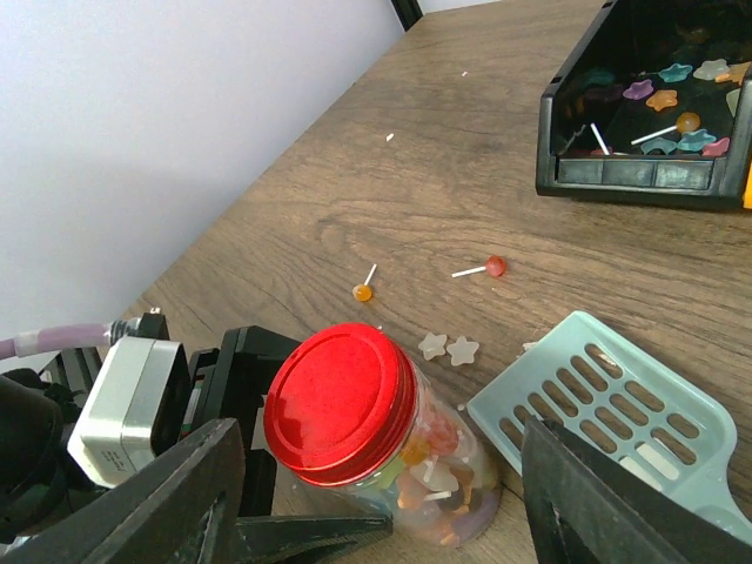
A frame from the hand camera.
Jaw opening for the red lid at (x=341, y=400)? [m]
0.060 metres.
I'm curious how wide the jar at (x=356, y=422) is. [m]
0.054 metres.
